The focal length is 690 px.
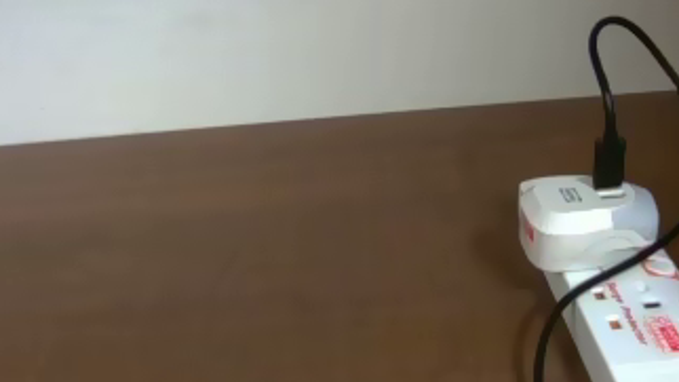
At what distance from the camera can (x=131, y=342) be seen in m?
0.379

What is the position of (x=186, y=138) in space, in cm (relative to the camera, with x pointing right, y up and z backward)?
(-13.3, 4.6, -61.1)

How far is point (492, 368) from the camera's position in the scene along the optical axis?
13.27 inches

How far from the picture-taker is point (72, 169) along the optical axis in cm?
57.3

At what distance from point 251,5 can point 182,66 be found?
82 mm

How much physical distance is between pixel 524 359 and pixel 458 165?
0.214m

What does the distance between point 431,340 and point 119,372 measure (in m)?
0.163

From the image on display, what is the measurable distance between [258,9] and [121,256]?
24.4 cm

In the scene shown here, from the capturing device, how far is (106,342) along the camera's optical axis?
1.245 feet

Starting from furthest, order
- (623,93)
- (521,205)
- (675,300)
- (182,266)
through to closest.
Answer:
(623,93) → (182,266) → (521,205) → (675,300)

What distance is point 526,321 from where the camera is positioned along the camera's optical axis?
0.364 metres

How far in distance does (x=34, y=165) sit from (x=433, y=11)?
36.1 centimetres

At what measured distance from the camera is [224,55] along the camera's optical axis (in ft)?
1.965

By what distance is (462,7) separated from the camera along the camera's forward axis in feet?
1.912

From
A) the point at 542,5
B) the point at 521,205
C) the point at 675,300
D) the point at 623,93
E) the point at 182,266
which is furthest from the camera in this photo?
the point at 623,93

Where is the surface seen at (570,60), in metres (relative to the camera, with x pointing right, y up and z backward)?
(0.210, 0.118, -0.609)

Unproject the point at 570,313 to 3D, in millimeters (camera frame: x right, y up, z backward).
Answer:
(120, -63, -347)

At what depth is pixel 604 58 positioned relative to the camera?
0.611m

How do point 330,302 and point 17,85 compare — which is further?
point 17,85

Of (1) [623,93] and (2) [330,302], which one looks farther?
(1) [623,93]

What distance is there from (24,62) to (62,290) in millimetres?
260

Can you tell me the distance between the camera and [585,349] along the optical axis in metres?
0.326

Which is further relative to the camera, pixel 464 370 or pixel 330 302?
pixel 330 302
